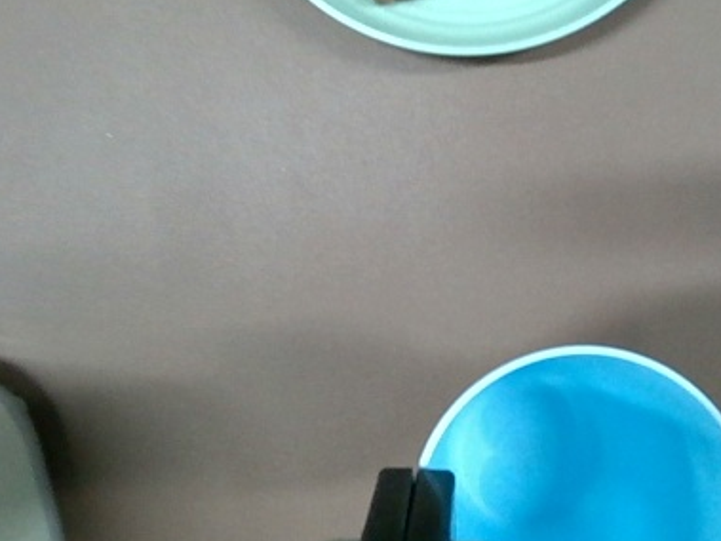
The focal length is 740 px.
What is the direct line distance between the upright blue cup near (598, 490) and the desk near (132, 214)?
9.3 inches
Is the upright blue cup near (598, 490) more distant from the camera than 5.2 inches?
yep
What's the depth to the desk near (132, 214)?
13.7 inches
Can you tell how far point (409, 277) is from the camera?
12.8 inches
How far does point (508, 515) lie from the point of view of this shot?
9.2 inches
